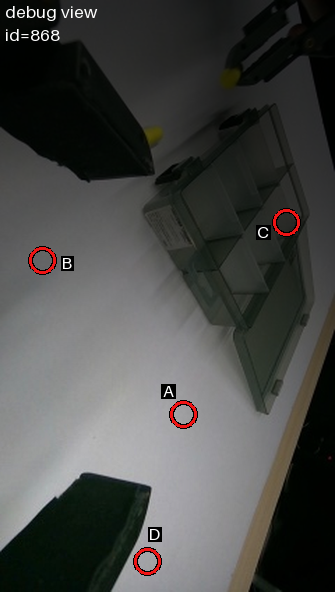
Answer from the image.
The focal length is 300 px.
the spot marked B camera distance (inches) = 7
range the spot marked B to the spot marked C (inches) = 11
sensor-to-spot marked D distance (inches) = 9
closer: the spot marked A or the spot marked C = spot marked A
